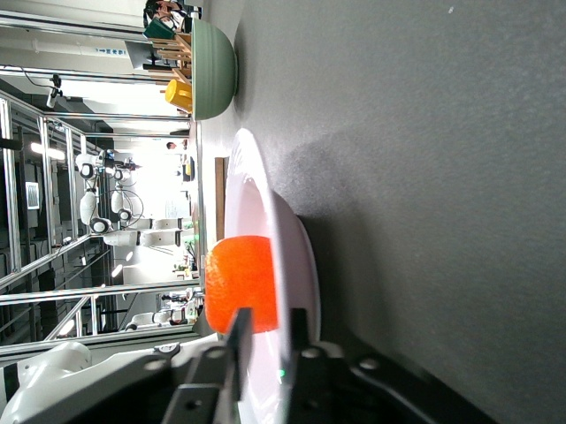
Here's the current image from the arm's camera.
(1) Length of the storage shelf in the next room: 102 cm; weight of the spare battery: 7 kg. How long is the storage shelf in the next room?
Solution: It is 102 cm long.
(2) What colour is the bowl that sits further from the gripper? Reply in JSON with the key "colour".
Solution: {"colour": "green"}
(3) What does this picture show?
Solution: It shows a robot gripper's sideways view of bowls on a grey table in a robotics workspace.
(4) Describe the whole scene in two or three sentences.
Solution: The view is turned on its side and shows a grey tabletop with an orange object in a pale pink bowl, close to a dark gripper. A green bowl sits further along the table. Behind are metal frames, white robot arms and a brightly lit workspace.
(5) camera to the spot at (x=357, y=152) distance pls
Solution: 15 centimetres
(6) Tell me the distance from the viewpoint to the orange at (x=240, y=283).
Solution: 20 centimetres
